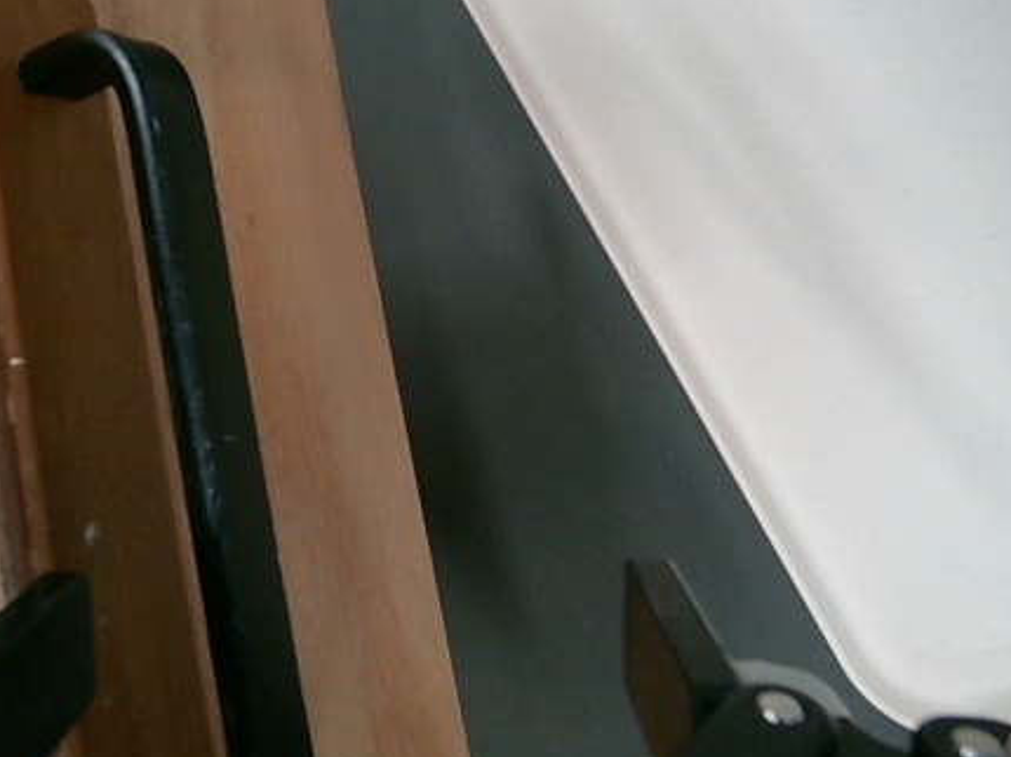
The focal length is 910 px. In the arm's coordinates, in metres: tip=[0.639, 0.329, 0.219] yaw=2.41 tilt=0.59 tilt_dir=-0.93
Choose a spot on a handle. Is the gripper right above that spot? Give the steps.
Handle: pixel (266, 732)
Where the gripper would land: (349, 575)
Error right in the picture ≈ 0.006 m (measured parallel to the ground, though from here the point appears left of the landing spot)
Error up in the picture ≈ -0.014 m
Picture right, in the arm's axes = (cos(yaw), sin(yaw)) = (cos(2.41), sin(2.41)) = (-0.744, 0.668)
Picture up, in the arm's axes = (-sin(yaw), cos(yaw)) = (-0.668, -0.744)
Move = error right × picture right + error up × picture up = 0.006 × (-0.744, 0.668) + (-0.014) × (-0.668, -0.744) = (0.005, 0.014) m
Target = tip + move = (0.639, 0.329) + (0.005, 0.014) = (0.644, 0.343) m
Distance to move = √(0.005² + 0.014²) = 0.015 m
Lined up (within 0.02 m)? 0.015 < 0.02, so yes
